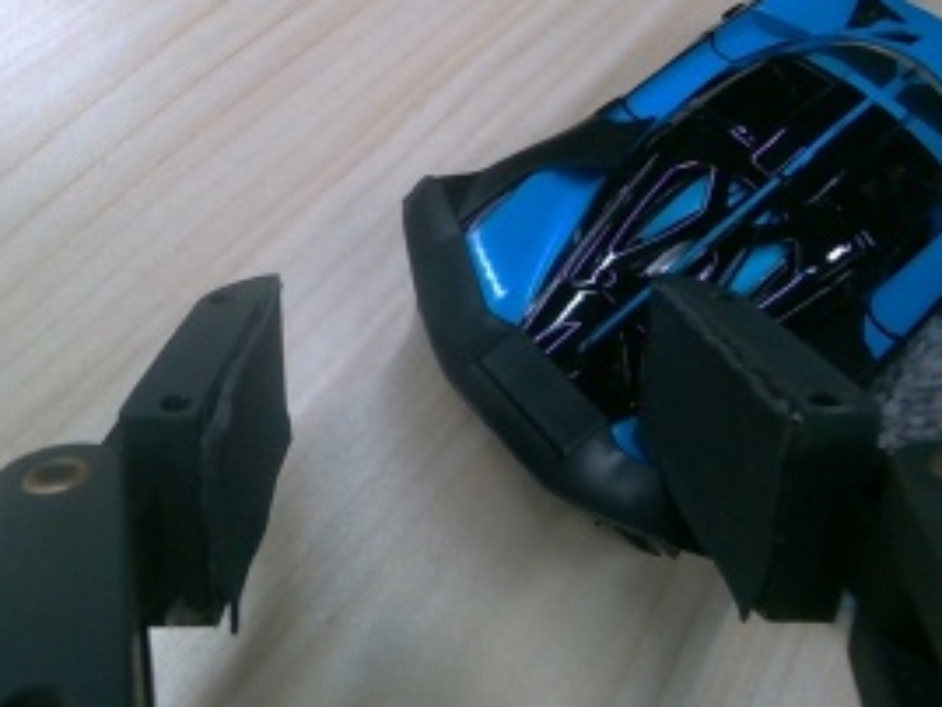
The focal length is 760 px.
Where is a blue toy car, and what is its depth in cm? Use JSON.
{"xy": [831, 155], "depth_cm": 12.4}
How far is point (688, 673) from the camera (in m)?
0.114
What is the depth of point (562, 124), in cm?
16.5
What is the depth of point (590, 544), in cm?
12.2
